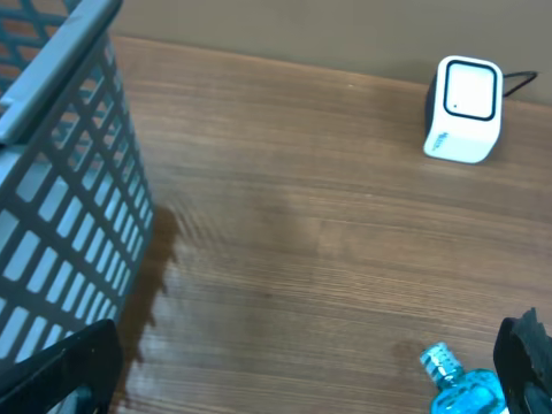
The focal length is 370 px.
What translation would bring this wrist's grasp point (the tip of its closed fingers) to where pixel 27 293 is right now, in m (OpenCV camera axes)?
(-0.147, 0.015, 0.127)

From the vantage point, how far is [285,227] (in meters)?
0.46

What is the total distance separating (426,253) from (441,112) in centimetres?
18.8

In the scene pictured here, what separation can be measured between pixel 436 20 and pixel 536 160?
0.25 meters

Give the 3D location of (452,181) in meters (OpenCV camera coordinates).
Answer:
(0.244, -0.036, 0.494)

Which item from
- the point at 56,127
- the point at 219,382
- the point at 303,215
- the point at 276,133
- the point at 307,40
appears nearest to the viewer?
the point at 56,127

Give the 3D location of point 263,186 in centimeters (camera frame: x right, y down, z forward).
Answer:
(-1.4, -2.6, 48.7)

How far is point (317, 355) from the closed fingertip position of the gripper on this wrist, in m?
0.32

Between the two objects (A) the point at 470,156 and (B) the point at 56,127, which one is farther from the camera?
(A) the point at 470,156

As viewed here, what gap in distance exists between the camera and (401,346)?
0.39 metres

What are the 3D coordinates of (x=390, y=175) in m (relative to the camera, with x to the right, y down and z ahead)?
(0.157, -0.043, 0.498)

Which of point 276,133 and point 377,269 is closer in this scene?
point 377,269

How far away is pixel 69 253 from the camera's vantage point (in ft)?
0.84

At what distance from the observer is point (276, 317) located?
404 mm

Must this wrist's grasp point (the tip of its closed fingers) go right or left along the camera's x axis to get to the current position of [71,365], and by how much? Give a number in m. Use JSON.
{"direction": "left", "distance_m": 0.050}

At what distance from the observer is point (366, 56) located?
22.92 inches

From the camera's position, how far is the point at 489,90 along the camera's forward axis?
0.47m

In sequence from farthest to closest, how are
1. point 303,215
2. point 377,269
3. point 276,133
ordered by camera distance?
1. point 276,133
2. point 303,215
3. point 377,269

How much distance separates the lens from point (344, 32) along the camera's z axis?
555mm

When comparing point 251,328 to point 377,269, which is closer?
point 251,328

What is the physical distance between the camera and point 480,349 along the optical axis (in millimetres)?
384

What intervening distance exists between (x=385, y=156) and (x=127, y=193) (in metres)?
0.34

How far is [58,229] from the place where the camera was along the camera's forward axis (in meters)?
0.24

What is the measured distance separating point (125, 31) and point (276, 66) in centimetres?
25.5

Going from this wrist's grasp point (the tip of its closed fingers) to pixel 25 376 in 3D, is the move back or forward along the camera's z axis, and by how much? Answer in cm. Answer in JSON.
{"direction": "back", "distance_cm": 2.5}

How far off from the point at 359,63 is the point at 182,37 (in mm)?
291

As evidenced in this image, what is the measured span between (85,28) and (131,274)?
0.835ft
